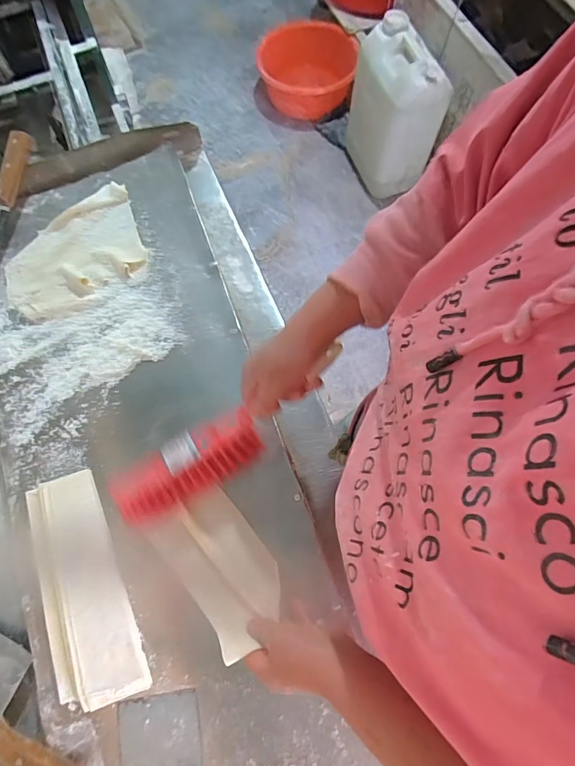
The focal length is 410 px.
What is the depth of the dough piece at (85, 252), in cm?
60.5
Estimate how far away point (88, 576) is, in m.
0.46
